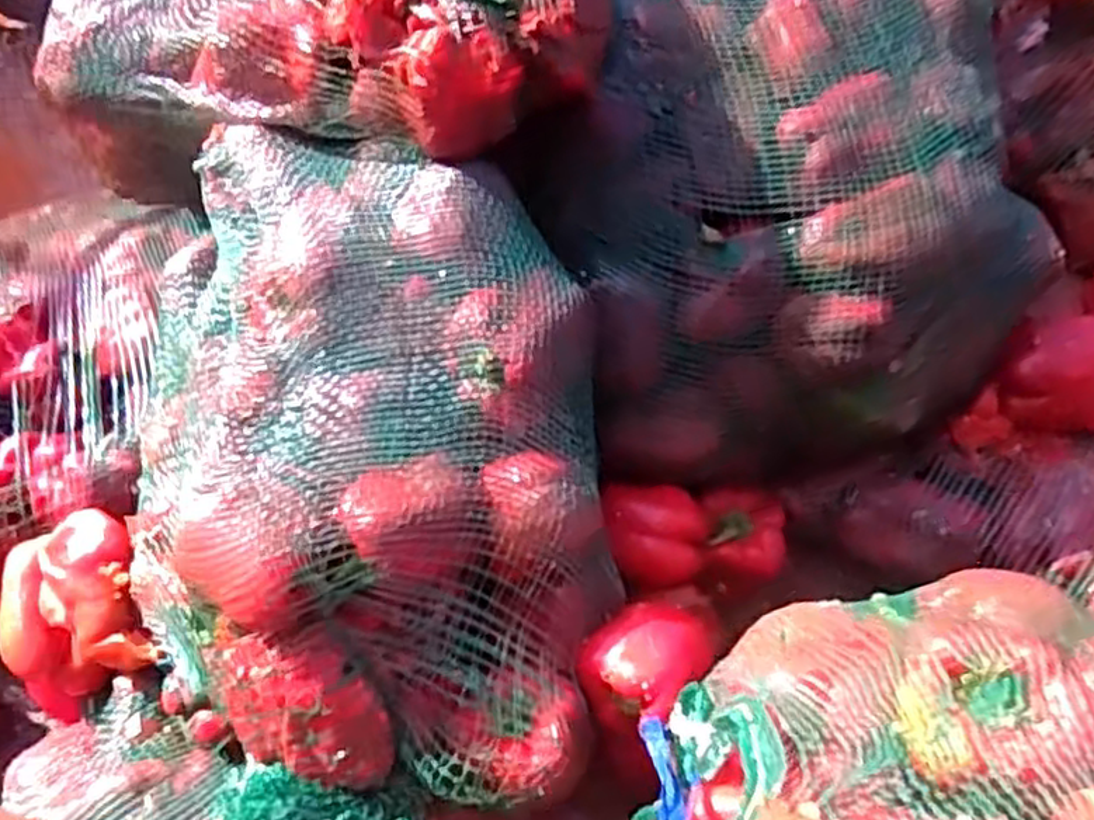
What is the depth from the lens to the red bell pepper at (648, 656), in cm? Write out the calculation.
Edge pixels: (698, 609), (595, 718)
Physical size across the view ≈ 11.1 cm
Apparent size = √((698 − 595)² + (718 − 609)²) = 150 px
Focal length ≈ 920 px
Depth = focal length × physical size ÷ apparent size = 920 × 11.1 ÷ 150 = 68.1 cm
